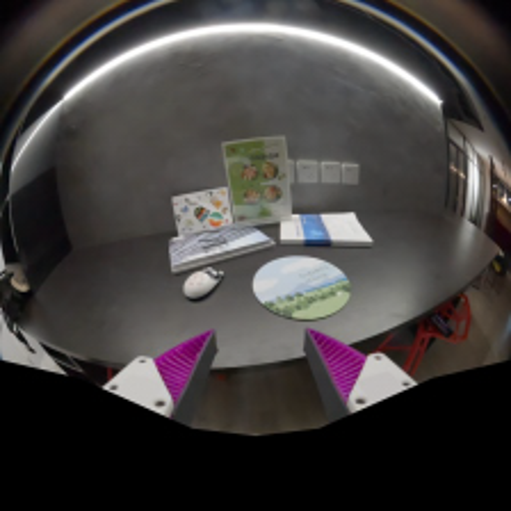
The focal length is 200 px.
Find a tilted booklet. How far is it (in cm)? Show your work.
Location: (215, 245)
Edge pixels: (170, 256), (268, 235)
Apparent size = √((268 − 170)² + (256 − 235)²) = 100 px
Real size ≈ 31.1 cm
Distance = focal length × real size ÷ apparent size = 200 × 31.1 ÷ 100 = 62.2 cm
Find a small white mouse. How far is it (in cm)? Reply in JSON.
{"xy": [201, 284], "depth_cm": 40.6}
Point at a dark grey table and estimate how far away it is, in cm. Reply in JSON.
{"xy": [138, 293], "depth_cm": 42.6}
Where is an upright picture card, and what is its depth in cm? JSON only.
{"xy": [256, 176], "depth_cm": 64.9}
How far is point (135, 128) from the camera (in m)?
0.549
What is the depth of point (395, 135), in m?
0.661
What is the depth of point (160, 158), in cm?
63.2
